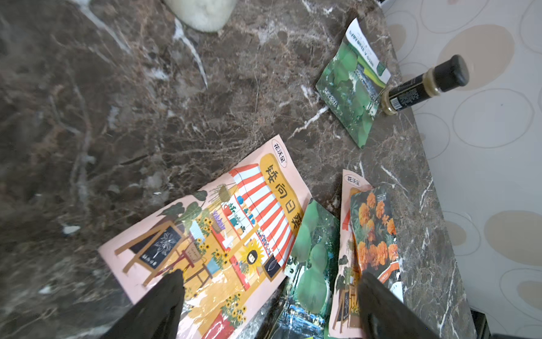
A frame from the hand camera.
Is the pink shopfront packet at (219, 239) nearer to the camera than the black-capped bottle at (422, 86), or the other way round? The pink shopfront packet is nearer.
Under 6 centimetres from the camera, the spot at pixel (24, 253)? Nope
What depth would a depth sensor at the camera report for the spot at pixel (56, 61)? The camera is 12.9 centimetres from the spot at pixel (56, 61).
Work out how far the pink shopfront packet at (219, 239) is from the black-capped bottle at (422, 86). It comes to 34.1 centimetres.
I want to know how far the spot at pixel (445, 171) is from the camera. I'd say 46.9 centimetres.
